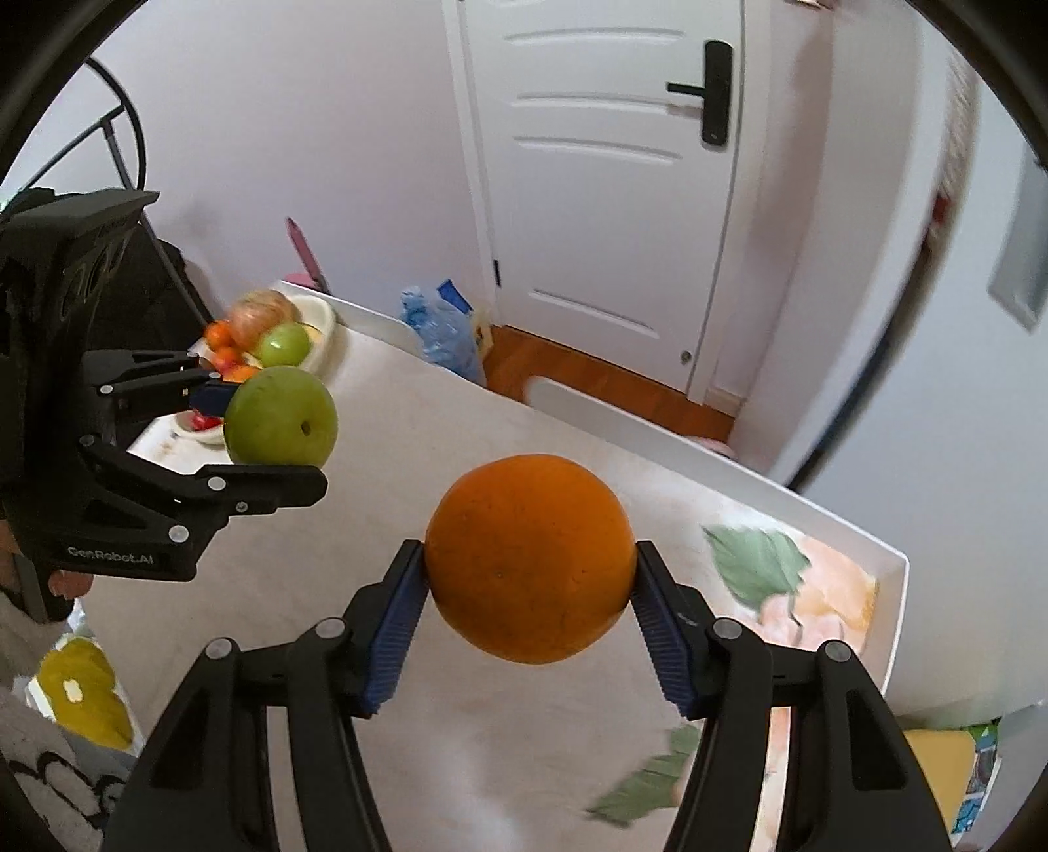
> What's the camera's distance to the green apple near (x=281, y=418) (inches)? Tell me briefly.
Around 5.6 inches.
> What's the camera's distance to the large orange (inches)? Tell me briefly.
Around 3.8 inches.
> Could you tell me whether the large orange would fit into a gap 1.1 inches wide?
No.
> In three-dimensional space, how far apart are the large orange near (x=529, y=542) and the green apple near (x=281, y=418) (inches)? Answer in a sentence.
I'd say 4.6 inches.
